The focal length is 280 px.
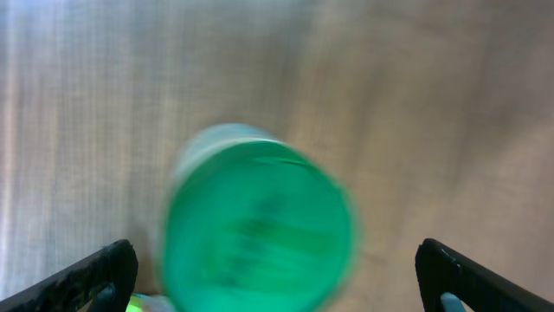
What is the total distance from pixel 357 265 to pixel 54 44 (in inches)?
8.85

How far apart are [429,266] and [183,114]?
130mm

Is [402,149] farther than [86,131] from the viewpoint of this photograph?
Yes

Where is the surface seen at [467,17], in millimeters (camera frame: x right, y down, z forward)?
(130, -95, 190)

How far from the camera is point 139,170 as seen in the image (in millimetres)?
150

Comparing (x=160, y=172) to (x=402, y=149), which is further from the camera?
(x=402, y=149)

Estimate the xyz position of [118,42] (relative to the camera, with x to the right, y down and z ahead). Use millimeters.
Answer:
(-77, -56, 135)

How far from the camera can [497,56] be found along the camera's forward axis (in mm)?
205

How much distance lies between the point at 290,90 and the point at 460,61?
0.128 meters

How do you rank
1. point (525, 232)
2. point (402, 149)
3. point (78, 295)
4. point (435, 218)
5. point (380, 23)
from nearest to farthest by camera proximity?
point (78, 295)
point (380, 23)
point (402, 149)
point (435, 218)
point (525, 232)

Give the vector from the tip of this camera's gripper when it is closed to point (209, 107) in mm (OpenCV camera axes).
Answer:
(-36, -61, 59)

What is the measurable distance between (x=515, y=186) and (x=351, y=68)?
0.192m

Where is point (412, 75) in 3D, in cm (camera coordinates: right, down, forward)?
(9.0, -5.4, 18.7)

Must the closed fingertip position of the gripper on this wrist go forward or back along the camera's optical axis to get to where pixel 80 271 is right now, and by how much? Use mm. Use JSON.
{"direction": "back", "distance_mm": 24}

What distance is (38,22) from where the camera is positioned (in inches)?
4.92

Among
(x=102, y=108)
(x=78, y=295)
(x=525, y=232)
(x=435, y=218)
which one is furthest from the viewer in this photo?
(x=525, y=232)

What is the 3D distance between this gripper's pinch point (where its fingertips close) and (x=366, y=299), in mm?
162

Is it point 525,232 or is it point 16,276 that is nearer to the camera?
point 16,276

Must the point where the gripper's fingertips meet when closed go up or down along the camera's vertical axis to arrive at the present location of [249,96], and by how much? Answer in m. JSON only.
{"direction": "up", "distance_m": 0.068}

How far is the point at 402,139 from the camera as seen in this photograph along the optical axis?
19.6 centimetres

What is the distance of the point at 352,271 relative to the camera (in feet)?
0.683

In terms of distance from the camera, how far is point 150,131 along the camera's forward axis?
148mm

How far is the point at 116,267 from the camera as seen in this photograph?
8.4 cm

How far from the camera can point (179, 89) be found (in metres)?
0.147

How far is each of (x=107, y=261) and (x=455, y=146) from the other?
0.229 m

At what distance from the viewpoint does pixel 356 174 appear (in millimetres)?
191

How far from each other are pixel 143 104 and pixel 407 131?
0.168 meters
